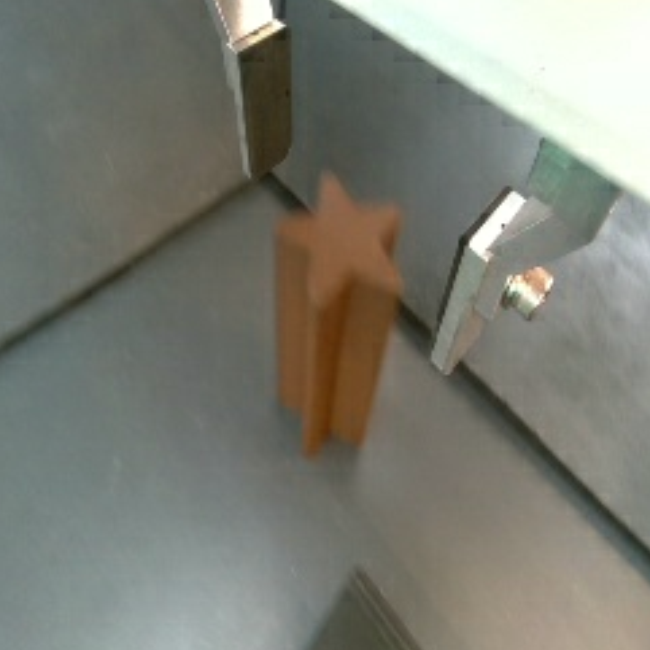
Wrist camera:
Say whether the point at [41, 133] is located less than 20 cm from the camera that shot this. (Y/N) N
Kindly provide the distance between the point at [171, 319] and the point at [408, 82]. Roughly is fine. 19 cm
Compare the depth of the point at [93, 343] and the point at [368, 292]. Which is farther? the point at [93, 343]
Estimate the camera's range to the point at [459, 387]. Roughly is fine. 26 cm
